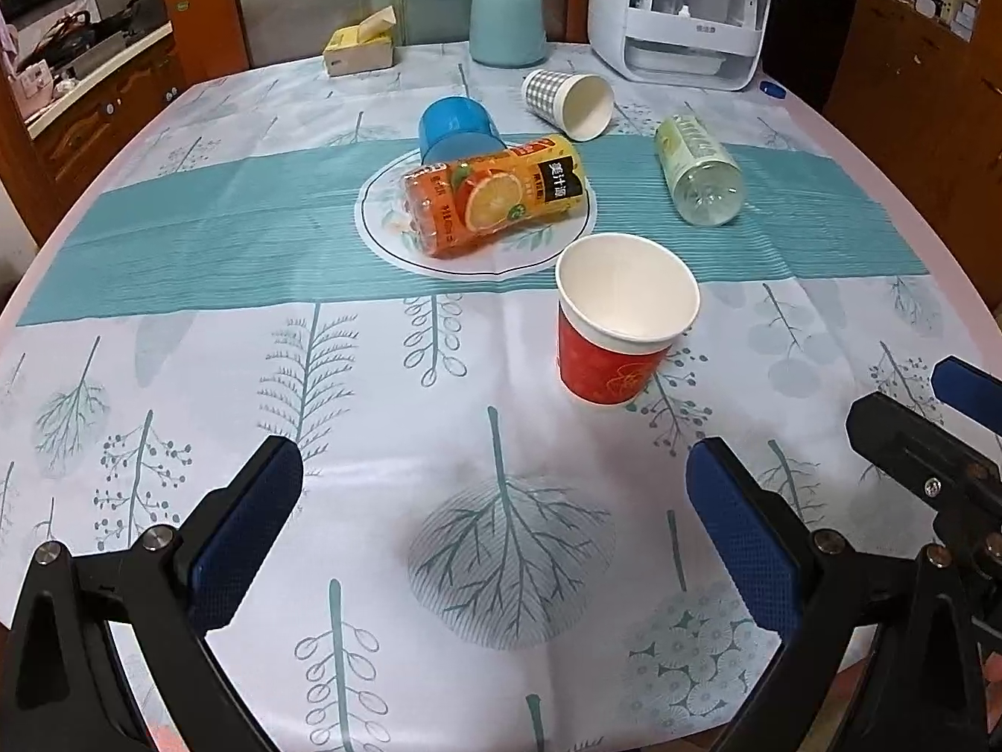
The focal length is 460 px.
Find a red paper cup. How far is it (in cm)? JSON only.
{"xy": [626, 295], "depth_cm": 22.5}
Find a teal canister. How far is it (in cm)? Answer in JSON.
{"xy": [506, 3], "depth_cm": 51.4}
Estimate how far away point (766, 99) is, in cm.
58.4
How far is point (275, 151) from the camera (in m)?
0.440
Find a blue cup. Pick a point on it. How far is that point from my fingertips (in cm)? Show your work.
Where the fingertips would meet: at (488, 432), depth ≈ 13.1 cm
Blue cup: at (456, 127), depth ≈ 33.9 cm
Ahead = object depth − fingertip depth = 33.9 − 13.1 = 20.8 cm
Right of the fingertips ≈ -2.5 cm
Down from the fingertips ≈ -17.9 cm
Total distance = √(ahead² + right² + down²) = √(20.8² + (-2.5)² + (-17.9)²) = 27.6 cm
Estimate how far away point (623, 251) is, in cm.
22.7
